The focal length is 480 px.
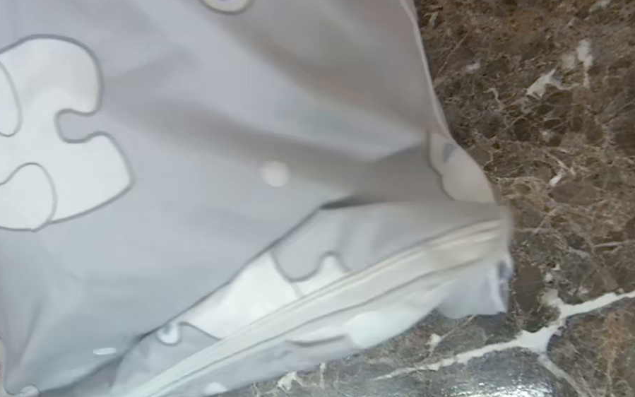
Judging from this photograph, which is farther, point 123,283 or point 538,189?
point 538,189

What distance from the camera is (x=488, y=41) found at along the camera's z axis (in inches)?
13.05

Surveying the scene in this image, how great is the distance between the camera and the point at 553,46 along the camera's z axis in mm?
326

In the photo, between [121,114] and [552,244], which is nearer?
[121,114]

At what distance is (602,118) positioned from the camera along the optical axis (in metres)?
0.32

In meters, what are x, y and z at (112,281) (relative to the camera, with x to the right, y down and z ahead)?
(-0.086, 0.032, 0.189)

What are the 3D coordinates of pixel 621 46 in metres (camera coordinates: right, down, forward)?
(0.184, -0.089, 0.321)

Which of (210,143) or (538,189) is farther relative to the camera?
(538,189)

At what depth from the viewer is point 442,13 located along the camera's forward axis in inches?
13.21

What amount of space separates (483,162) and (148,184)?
232 mm

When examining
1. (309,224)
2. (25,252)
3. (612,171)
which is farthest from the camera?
(612,171)

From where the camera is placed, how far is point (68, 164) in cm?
18.6

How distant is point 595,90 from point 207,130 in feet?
0.86

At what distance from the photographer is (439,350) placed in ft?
1.10

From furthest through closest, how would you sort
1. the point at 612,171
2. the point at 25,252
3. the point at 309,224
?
the point at 612,171, the point at 25,252, the point at 309,224

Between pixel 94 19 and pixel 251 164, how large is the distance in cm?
8.6

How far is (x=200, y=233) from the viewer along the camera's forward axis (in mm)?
177

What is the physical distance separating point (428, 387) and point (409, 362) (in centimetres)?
1.8

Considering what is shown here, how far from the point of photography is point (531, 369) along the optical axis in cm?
32.7

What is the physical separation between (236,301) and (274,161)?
5.2 cm

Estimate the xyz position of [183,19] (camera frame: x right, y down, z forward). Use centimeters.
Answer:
(-5.1, -6.3, 17.1)

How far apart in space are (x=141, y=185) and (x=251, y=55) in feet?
0.21

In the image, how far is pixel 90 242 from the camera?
0.616ft
